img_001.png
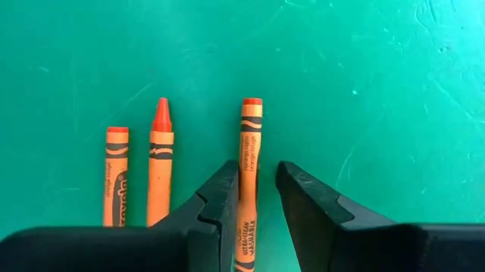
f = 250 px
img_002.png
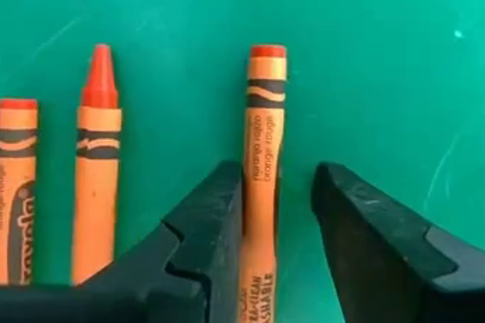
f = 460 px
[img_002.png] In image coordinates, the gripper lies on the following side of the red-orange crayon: right.
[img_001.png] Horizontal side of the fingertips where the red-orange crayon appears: left
